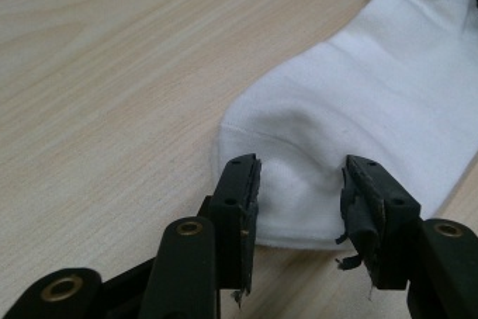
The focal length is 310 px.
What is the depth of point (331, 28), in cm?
16.1
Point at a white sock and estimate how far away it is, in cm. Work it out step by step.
Location: (397, 96)
Endpoints: (326, 40), (441, 204)
Apparent span = √((441 - 326)² + (204 - 40)²) = 200 px
Actual span ≈ 8.7 cm
Distance = focal length × actual span / apparent span = 310 × 8.7 / 200 = 13.5 cm
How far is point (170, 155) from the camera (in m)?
0.122
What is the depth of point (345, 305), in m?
0.103
